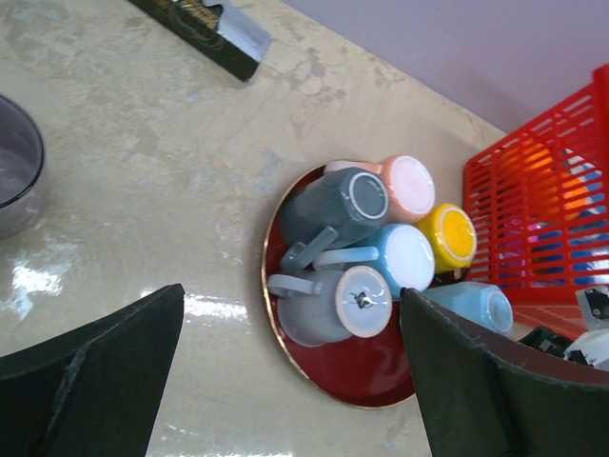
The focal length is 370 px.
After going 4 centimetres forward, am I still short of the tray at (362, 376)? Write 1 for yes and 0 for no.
1
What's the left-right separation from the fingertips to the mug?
right by 18.5 centimetres
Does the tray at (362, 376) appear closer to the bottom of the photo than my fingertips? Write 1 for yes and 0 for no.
1
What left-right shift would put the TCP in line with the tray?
right by 7.0 centimetres
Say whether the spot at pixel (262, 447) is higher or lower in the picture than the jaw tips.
lower
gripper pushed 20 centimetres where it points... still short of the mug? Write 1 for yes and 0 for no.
0
